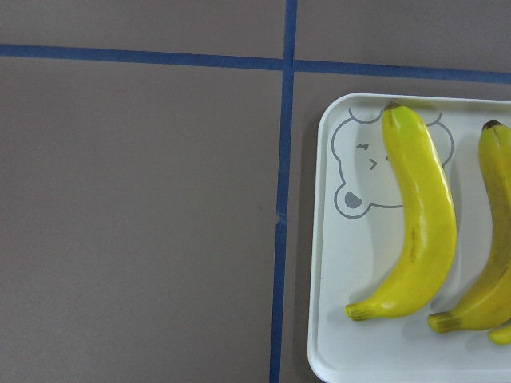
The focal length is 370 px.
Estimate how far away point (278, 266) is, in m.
0.340
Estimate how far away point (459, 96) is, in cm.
33.7
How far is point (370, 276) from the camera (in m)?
0.346
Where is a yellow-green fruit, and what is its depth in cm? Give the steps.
Position in the image: (417, 277)
Opposite edges: (393, 316), (428, 133)
Span in pixels = sqrt((428 - 393)**2 + (316 - 133)**2) = 186 px
Real span ~ 16.1 cm
Distance from the camera = focal length * real span / span in pixels = 370 * 16.1 / 186 = 32.0 cm
